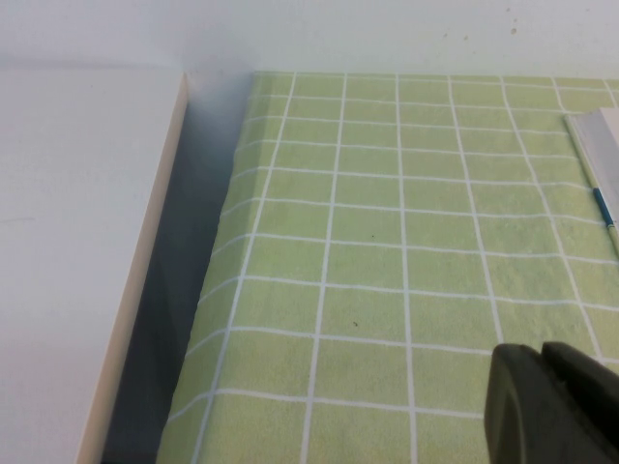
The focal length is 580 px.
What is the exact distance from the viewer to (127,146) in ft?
1.59

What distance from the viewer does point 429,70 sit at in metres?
0.60

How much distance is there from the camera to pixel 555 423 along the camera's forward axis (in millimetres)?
81

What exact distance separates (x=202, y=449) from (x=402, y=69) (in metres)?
0.45

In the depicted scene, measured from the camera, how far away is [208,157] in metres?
0.67

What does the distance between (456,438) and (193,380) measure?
0.14 meters

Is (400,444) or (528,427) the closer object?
(528,427)

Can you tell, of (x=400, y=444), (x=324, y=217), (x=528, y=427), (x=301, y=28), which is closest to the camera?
(x=528, y=427)

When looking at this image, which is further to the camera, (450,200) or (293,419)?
(450,200)

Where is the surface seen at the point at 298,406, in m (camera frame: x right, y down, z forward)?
(-0.004, 0.083, 0.292)

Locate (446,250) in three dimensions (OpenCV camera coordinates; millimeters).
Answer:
(92, 7, 384)

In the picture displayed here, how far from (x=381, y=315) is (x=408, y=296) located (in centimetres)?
2.4

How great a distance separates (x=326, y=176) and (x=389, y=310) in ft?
0.48

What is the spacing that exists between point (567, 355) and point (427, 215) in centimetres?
31.6

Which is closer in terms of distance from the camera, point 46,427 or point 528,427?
point 528,427

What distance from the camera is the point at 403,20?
22.27 inches

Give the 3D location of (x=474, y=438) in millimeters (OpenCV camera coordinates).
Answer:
(80, 94, 279)

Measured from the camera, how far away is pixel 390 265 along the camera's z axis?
1.223 feet

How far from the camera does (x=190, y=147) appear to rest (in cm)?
66.1

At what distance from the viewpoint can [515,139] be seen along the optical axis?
499mm

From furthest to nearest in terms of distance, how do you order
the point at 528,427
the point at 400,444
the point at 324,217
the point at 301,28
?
the point at 301,28 > the point at 324,217 > the point at 400,444 > the point at 528,427

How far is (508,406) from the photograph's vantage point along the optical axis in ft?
0.32

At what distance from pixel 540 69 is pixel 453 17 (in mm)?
109
